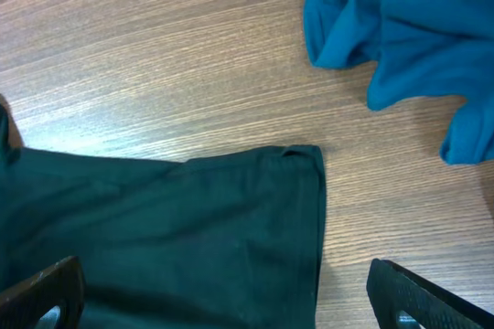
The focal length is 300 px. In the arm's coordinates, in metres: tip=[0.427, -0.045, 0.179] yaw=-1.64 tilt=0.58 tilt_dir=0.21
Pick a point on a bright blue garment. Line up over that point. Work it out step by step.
Bright blue garment: at (418, 64)
Spot straight below the gripper: (268, 226)
Offset right in the image ≈ 0.119 m
Offset up in the image ≈ 0.129 m
Image right, in the arm's axes = (cos(yaw), sin(yaw)) = (cos(-1.64), sin(-1.64)) = (-0.069, -0.998)
Image up, in the arm's axes = (-sin(yaw), cos(yaw)) = (0.998, -0.069)
Move = offset right × image right + offset up × image up = 0.119 × (-0.069, -0.998) + 0.129 × (0.998, -0.069) = (0.121, -0.128) m
Goal = tip + move = (0.427, -0.045) + (0.121, -0.128) = (0.548, -0.173) m
Length of the move = √(0.121² + (-0.128)²) = 0.176 m
Lined up to begin with (within 0.02 m)? 0.176 ≥ 0.02, so no
